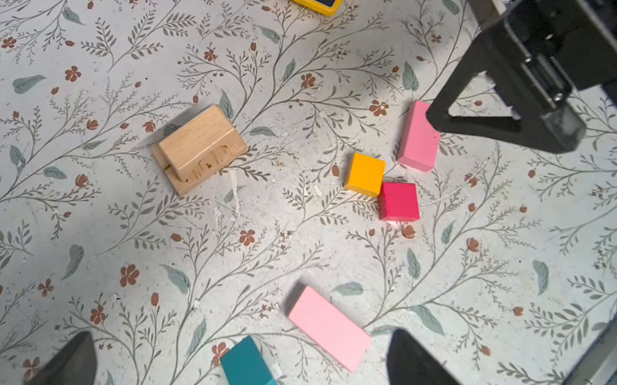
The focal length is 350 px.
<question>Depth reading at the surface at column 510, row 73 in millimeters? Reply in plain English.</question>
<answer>The surface at column 510, row 73 is at a depth of 184 mm.</answer>
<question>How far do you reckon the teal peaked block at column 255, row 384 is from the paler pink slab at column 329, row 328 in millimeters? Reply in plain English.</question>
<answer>A string stretched from the teal peaked block at column 255, row 384 to the paler pink slab at column 329, row 328 would measure 69 mm.</answer>
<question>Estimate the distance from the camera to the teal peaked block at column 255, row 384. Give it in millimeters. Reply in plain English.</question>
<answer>The teal peaked block at column 255, row 384 is at a depth of 265 mm.</answer>
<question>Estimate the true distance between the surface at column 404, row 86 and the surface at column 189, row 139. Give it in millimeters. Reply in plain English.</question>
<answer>The real-world distance between the surface at column 404, row 86 and the surface at column 189, row 139 is approximately 230 mm.</answer>
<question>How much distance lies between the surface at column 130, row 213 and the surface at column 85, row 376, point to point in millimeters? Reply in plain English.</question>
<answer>From the surface at column 130, row 213 to the surface at column 85, row 376 it is 235 mm.</answer>
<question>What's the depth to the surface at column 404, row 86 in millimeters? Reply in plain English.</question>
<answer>The z-distance from the camera to the surface at column 404, row 86 is 382 mm.</answer>
